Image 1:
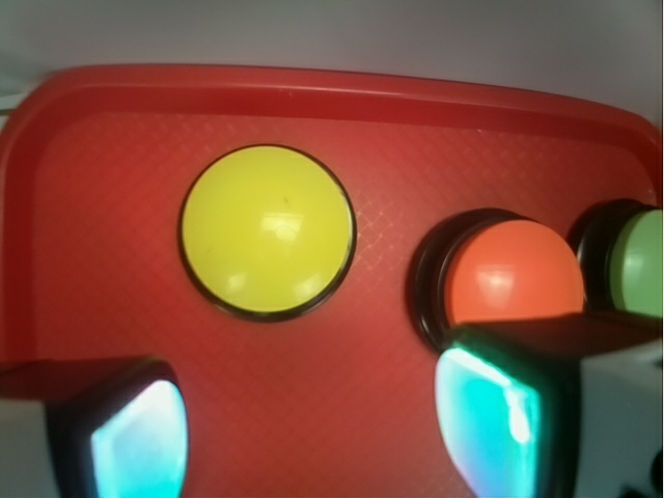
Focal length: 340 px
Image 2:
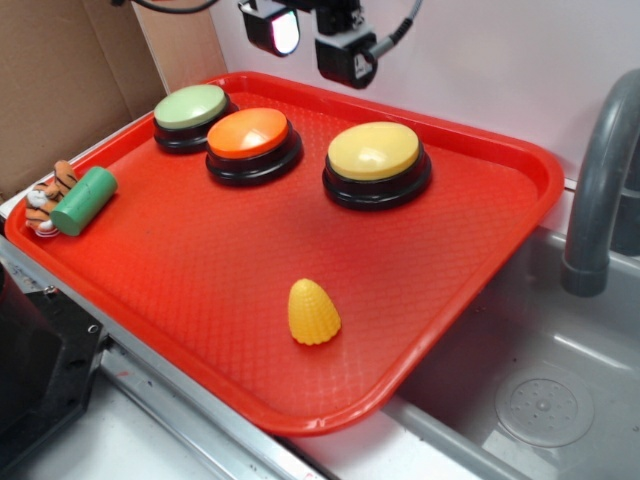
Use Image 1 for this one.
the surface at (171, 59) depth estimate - 6.2 inches.
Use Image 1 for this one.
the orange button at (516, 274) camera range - 6.1 inches.
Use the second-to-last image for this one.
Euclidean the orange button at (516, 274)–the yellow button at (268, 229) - 4.5 inches.
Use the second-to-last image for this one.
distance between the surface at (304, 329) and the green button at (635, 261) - 7.1 inches.
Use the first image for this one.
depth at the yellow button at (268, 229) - 5.6 inches.
